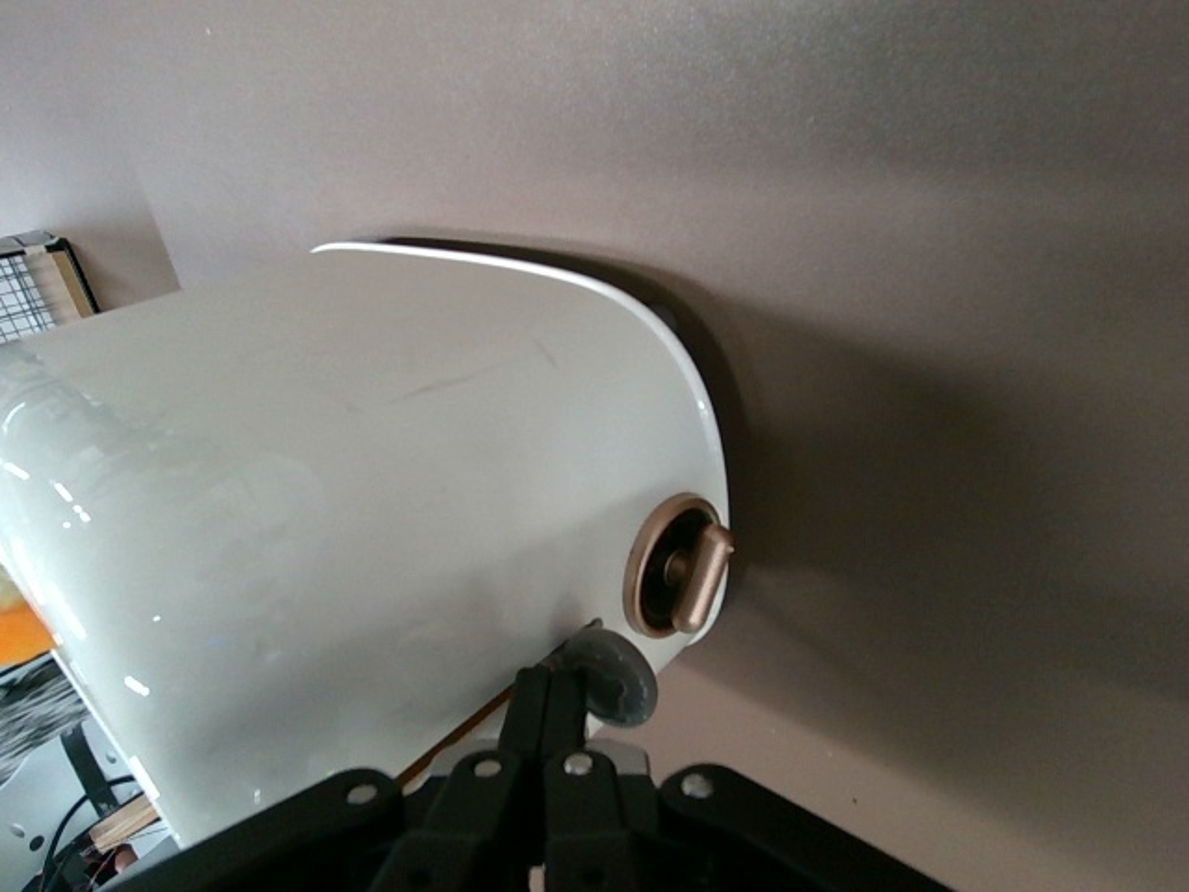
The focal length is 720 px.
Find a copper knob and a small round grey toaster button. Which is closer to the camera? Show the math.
Copper knob: pixel (684, 565), depth ≈ 19.0 cm
Small round grey toaster button: pixel (617, 675), depth ≈ 15.4 cm
Comparison: 15.4 < 19.0
Closer: small round grey toaster button
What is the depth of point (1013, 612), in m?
0.179
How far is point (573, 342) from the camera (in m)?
0.183
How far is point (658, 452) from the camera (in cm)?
18.3
